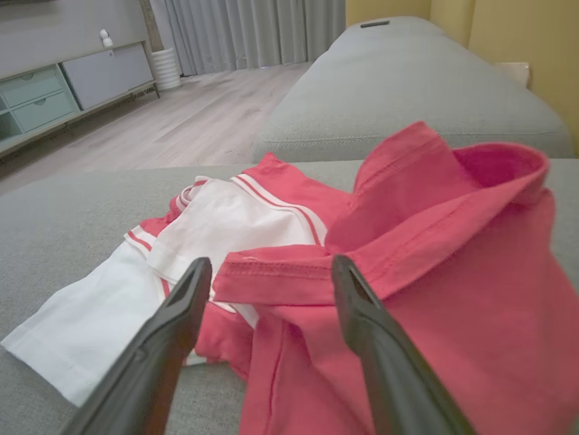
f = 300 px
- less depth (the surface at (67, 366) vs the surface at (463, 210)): the surface at (463, 210)
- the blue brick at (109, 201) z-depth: blue brick not found
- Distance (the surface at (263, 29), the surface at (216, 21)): 571 mm
